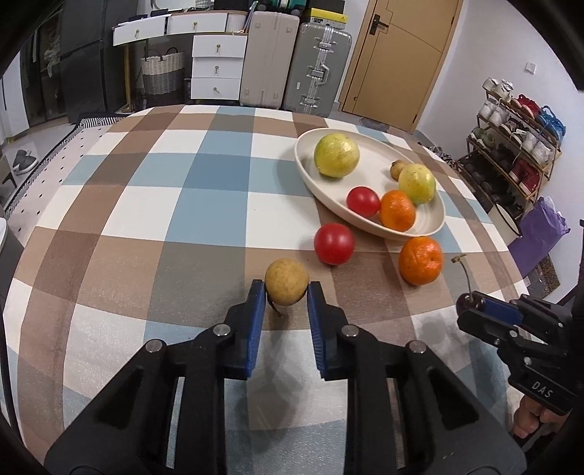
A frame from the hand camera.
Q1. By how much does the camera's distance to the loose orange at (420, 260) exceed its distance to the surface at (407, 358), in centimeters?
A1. 9.3 centimetres

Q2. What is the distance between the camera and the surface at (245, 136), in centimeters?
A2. 28.2 centimetres

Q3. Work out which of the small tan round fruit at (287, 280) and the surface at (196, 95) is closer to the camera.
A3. The small tan round fruit at (287, 280)

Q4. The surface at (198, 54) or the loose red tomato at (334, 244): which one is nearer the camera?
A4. The loose red tomato at (334, 244)

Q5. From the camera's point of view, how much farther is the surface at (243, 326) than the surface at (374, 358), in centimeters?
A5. 2.1 centimetres

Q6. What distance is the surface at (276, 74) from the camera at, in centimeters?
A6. 121.0 centimetres

